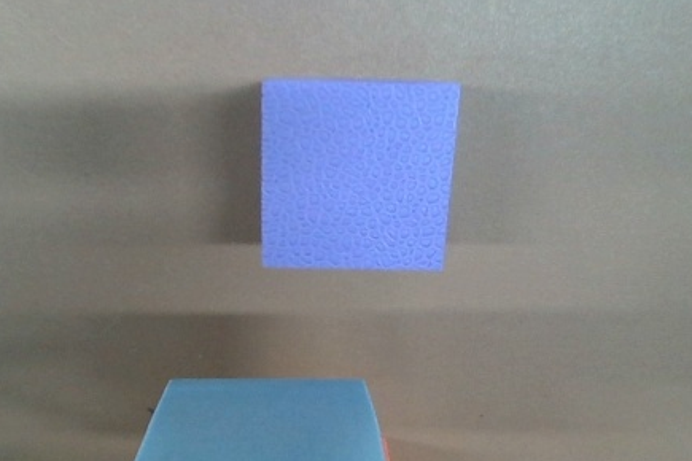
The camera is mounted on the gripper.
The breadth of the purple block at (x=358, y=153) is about 6 centimetres.
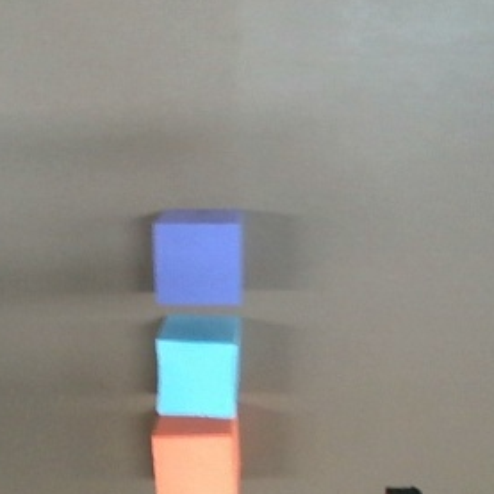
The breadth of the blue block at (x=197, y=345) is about 6 centimetres.
